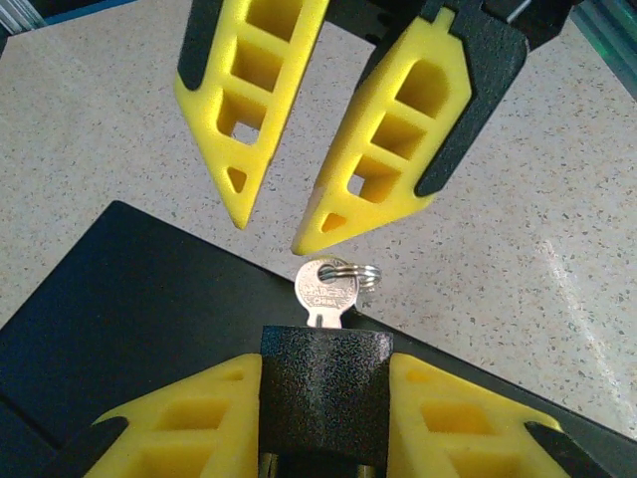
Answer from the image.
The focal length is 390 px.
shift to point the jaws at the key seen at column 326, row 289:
right 0.1 centimetres, then up 1.6 centimetres
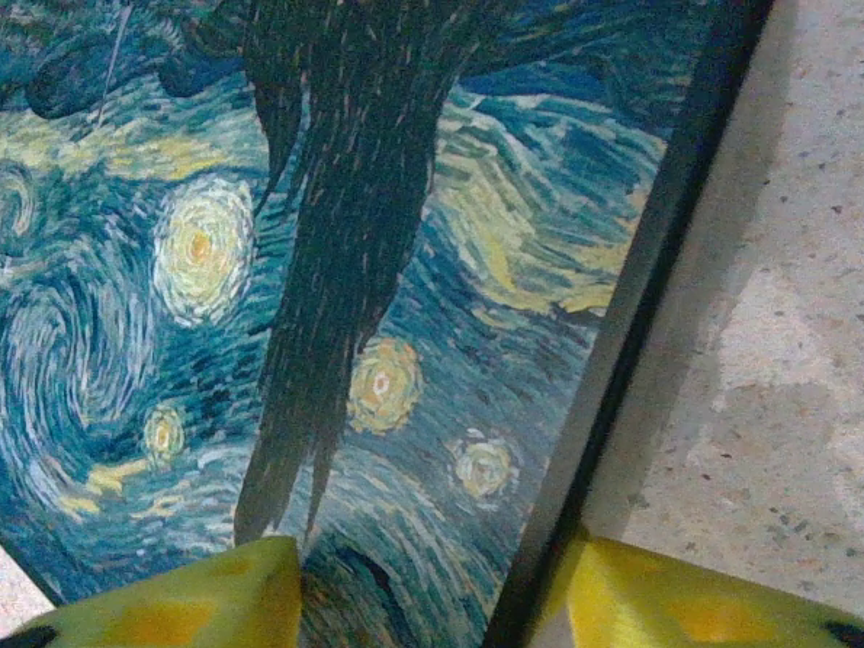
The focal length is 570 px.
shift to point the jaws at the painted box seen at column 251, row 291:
left 3.3 centimetres, then up 3.7 centimetres
